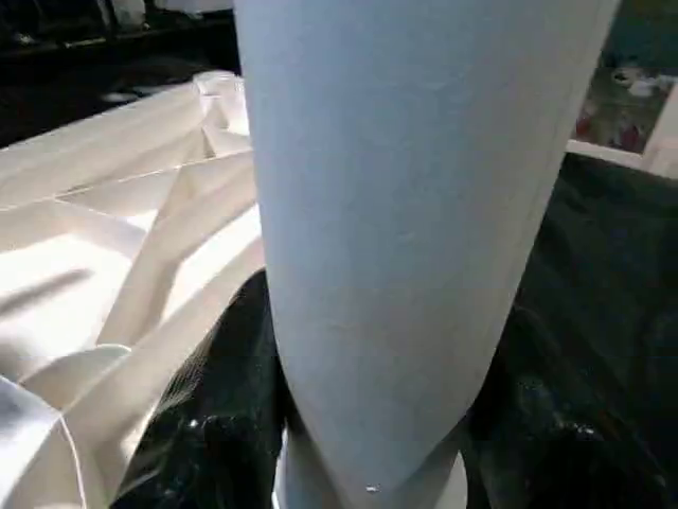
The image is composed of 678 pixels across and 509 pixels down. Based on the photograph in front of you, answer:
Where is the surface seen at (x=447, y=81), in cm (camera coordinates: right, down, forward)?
(1.1, -1.7, 4.1)

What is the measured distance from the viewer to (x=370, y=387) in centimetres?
6.2

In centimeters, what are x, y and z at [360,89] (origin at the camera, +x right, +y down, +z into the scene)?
(0.2, -1.7, 4.2)

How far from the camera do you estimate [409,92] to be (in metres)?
0.042

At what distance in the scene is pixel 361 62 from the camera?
4.1 centimetres

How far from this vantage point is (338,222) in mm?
50

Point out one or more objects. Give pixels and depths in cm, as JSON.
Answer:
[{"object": "leg", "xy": [412, 212], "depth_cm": 4.8}]

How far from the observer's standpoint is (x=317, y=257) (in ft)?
0.177

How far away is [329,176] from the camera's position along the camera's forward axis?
0.157 feet

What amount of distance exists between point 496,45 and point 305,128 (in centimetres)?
2.1

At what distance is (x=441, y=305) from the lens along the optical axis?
0.055 metres

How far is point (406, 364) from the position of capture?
0.195ft

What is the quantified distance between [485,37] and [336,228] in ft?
0.083

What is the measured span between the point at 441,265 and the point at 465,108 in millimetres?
19
